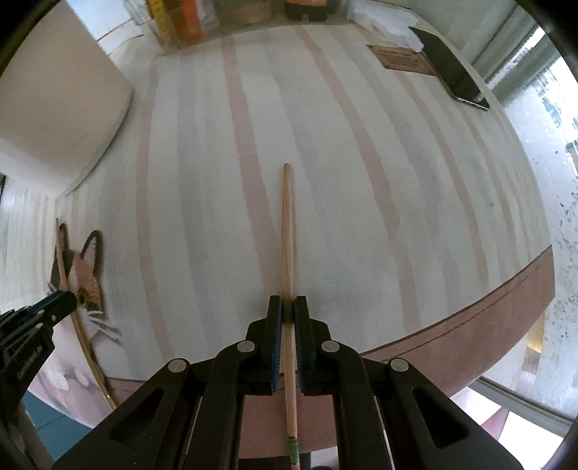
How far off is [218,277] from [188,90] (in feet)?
0.533

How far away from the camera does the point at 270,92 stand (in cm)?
14.1

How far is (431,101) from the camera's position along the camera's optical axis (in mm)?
139

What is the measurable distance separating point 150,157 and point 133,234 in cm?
6.1

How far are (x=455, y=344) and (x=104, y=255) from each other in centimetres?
27.8

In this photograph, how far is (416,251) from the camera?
12.6 centimetres

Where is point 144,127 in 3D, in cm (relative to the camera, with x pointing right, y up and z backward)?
(-12.5, 10.4, -14.2)

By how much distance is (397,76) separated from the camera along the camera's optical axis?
5.58 inches

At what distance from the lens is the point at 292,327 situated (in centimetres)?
12.4

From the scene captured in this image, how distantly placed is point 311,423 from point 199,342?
0.093 metres

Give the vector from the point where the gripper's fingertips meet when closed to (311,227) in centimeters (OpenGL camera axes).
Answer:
(1.2, 4.8, 0.0)

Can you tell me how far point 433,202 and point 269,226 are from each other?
0.373 feet

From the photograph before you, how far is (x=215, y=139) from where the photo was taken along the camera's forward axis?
138mm

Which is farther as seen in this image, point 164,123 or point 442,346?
point 164,123

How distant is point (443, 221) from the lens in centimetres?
12.8

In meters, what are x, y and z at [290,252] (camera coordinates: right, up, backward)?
(0.001, -0.004, -0.127)

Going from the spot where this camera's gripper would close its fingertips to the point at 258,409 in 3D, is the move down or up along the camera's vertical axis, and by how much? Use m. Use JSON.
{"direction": "down", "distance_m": 0.071}

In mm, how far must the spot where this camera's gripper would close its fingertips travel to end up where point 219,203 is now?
77

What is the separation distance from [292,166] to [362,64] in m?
0.132

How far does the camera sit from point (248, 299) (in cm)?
12.6

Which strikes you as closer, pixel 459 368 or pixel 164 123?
pixel 459 368

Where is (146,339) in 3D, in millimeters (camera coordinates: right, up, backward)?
(-101, -66, -124)

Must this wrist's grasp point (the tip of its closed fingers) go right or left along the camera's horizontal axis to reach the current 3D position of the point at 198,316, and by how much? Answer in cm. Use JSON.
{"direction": "left", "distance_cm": 5.7}

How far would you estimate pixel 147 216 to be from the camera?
0.437ft
